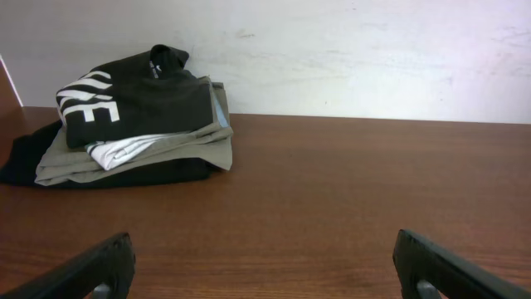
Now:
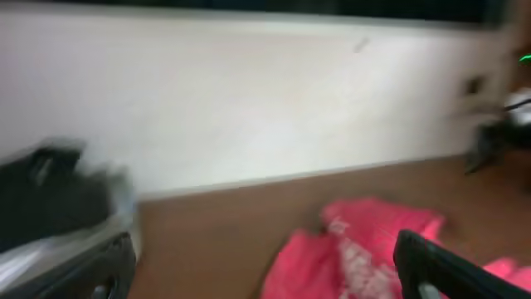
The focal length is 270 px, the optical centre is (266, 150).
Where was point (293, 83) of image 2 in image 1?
[410, 12]
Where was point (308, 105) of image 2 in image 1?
[422, 41]
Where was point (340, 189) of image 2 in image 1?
[441, 146]
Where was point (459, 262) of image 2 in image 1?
on the gripper
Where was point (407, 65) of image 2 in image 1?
out of view
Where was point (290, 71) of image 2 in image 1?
out of view
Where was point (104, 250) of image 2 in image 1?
on the gripper
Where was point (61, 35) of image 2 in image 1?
out of view
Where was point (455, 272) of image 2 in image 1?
on the gripper
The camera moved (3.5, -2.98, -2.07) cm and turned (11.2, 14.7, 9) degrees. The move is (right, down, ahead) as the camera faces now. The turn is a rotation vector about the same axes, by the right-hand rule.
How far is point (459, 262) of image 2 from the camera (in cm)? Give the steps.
Match in image 1: it moves with the camera, so can't triangulate
Estimated depth ≈ 6.9 cm
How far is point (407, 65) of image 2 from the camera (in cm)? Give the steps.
Match in image 1: out of view, so can't triangulate
Estimated depth ≈ 71.0 cm
